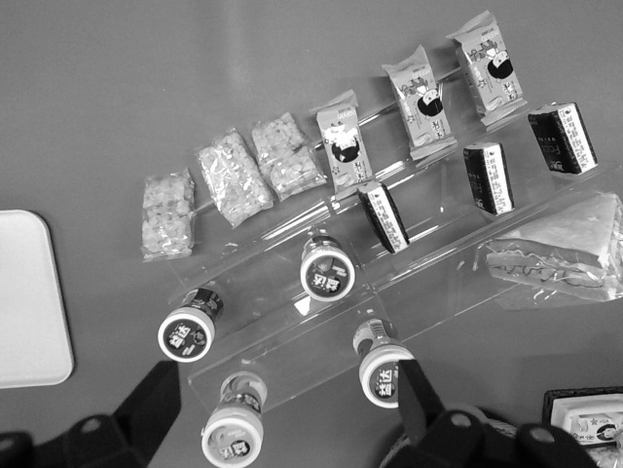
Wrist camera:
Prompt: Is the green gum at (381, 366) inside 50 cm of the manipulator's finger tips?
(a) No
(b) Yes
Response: b

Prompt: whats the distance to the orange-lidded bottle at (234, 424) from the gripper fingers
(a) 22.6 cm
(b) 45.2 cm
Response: a

